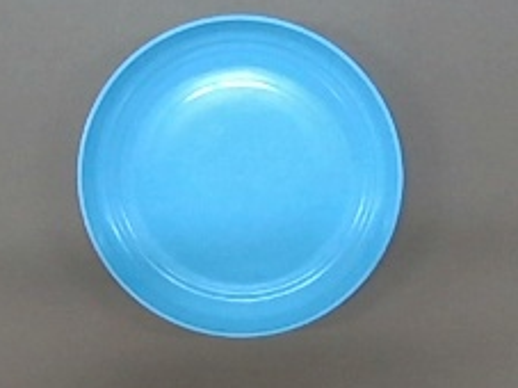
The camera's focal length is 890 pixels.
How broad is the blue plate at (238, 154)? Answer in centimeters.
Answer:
~19.7 centimeters
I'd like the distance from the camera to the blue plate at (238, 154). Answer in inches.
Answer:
~21.7 inches
